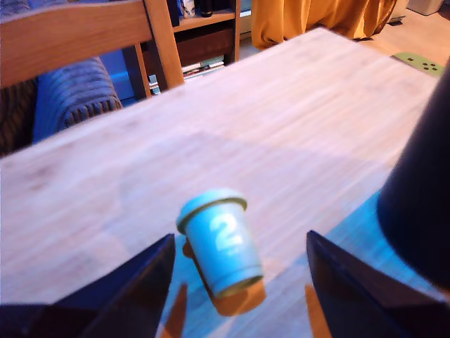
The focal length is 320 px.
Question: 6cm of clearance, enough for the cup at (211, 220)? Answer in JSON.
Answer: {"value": true}

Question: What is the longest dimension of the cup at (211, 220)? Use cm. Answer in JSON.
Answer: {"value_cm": 4.5}

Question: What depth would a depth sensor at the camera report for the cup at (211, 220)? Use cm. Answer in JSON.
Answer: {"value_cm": 14.2}

